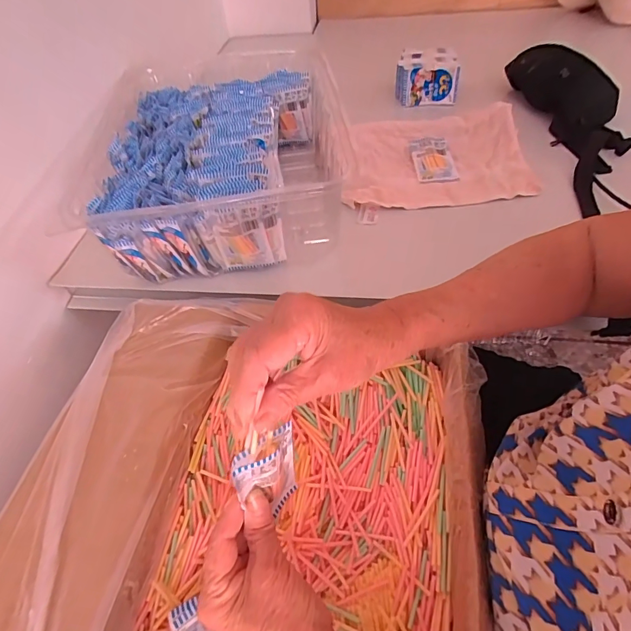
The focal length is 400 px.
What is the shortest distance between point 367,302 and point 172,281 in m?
0.262

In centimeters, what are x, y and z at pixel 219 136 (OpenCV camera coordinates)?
(-14.5, -26.8, 60.0)

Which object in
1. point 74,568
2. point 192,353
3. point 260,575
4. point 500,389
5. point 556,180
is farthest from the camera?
point 500,389

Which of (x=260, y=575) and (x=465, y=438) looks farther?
(x=465, y=438)

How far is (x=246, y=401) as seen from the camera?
0.775 feet

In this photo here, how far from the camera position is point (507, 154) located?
0.639 meters

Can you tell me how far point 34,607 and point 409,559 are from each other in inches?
11.81

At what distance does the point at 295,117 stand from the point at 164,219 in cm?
36.8

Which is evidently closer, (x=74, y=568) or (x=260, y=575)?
(x=260, y=575)

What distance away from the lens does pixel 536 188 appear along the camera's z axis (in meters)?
0.600

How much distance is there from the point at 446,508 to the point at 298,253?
0.353m

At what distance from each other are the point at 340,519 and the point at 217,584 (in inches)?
6.36

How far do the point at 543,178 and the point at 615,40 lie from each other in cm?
81.9

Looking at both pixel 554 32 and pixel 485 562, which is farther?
pixel 554 32

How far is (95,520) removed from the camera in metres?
0.321

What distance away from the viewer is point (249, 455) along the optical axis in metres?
0.279

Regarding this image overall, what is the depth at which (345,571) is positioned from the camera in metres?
0.366

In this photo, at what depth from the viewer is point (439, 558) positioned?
0.355 meters

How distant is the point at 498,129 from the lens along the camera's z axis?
0.666m

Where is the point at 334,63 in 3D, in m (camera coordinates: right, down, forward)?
(0.065, -0.854, 1.352)

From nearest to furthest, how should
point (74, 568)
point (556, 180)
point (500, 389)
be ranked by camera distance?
point (74, 568)
point (556, 180)
point (500, 389)

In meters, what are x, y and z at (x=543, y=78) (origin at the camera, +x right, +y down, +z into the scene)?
(0.403, -0.419, 0.706)

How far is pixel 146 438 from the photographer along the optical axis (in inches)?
14.42
